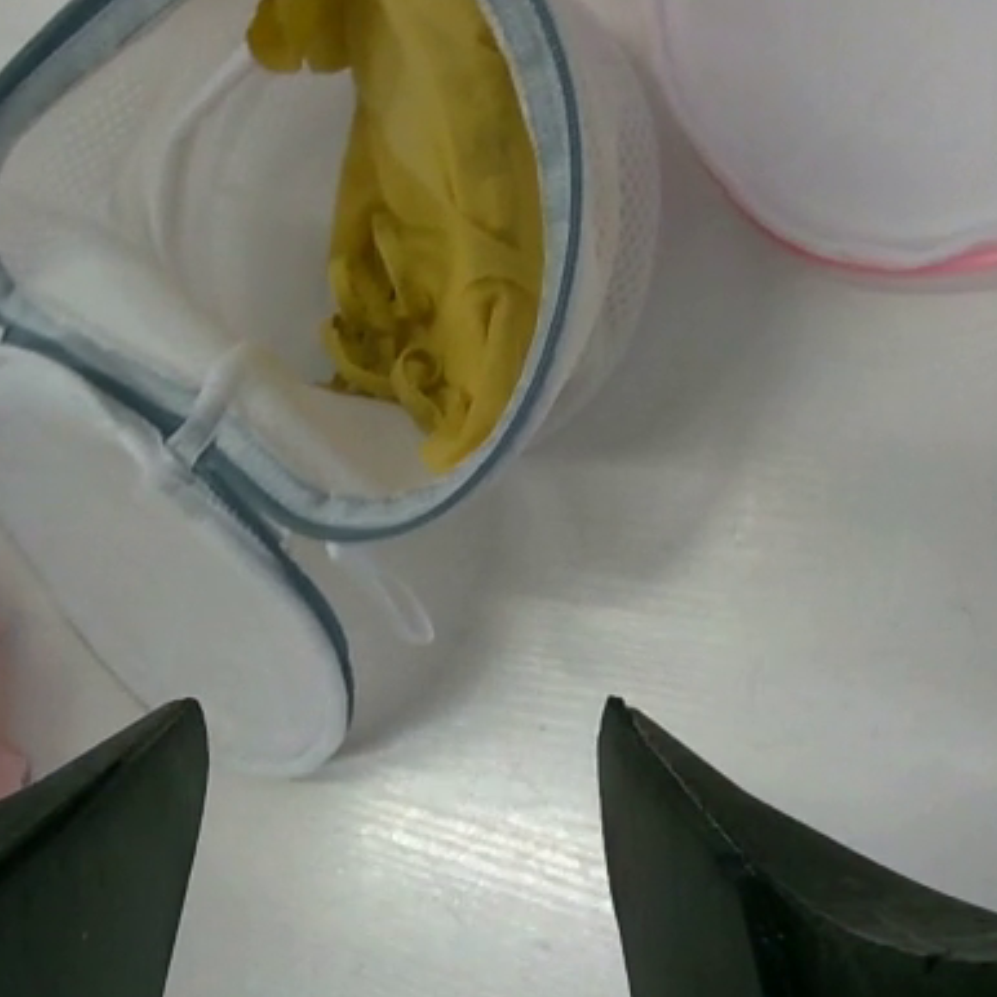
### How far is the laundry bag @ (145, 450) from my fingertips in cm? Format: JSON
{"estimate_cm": 13.0}

